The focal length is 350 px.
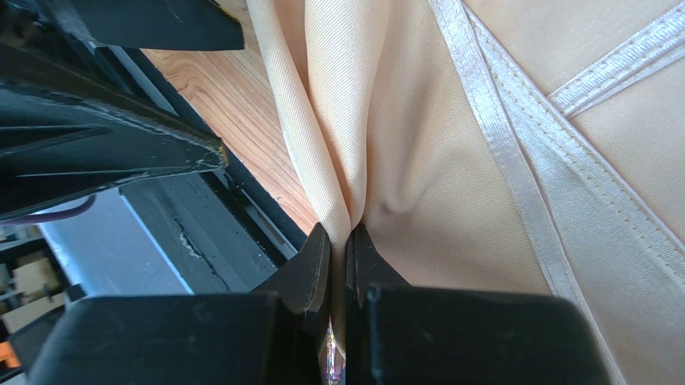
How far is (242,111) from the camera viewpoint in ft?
0.63

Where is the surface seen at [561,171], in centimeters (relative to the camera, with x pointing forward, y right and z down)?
(10.6, 6.9, -0.6)

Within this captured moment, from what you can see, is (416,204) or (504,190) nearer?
(504,190)

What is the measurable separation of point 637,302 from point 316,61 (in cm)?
12.4

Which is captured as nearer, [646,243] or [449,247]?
[646,243]

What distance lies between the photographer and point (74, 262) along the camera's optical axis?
59.1cm

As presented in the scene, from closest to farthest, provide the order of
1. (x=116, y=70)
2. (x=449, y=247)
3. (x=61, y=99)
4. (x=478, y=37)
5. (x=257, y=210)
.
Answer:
(x=61, y=99) < (x=478, y=37) < (x=449, y=247) < (x=257, y=210) < (x=116, y=70)

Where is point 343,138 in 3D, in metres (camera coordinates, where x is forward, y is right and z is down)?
(0.116, 0.002, -0.018)

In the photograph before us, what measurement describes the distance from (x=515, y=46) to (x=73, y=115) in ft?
0.42

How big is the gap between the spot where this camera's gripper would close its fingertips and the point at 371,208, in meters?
0.02

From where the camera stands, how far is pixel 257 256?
0.23 m

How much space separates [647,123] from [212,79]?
19.7cm

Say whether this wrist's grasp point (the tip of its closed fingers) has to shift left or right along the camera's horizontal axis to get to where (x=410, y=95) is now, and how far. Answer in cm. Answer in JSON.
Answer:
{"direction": "right", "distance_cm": 2.7}

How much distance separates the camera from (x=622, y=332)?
10.9cm

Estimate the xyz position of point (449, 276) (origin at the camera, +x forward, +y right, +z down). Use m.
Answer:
(0.140, 0.046, 0.035)

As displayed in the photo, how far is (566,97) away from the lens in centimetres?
9.9

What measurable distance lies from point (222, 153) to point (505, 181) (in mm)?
97

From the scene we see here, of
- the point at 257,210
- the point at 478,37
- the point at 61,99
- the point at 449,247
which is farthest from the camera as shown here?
the point at 257,210

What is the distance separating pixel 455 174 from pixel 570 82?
0.147ft

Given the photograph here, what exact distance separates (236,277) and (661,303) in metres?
0.23

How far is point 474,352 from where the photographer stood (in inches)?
1.19

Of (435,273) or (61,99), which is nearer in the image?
(61,99)

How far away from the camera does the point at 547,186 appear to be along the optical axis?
0.11 metres

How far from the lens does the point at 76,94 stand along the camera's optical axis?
88 mm

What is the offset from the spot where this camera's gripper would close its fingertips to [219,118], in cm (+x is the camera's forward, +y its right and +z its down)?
(6.0, -7.2, -6.1)

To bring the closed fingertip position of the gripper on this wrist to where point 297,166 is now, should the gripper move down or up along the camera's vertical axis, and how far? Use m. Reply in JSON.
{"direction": "up", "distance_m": 0.026}

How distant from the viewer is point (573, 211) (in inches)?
4.21
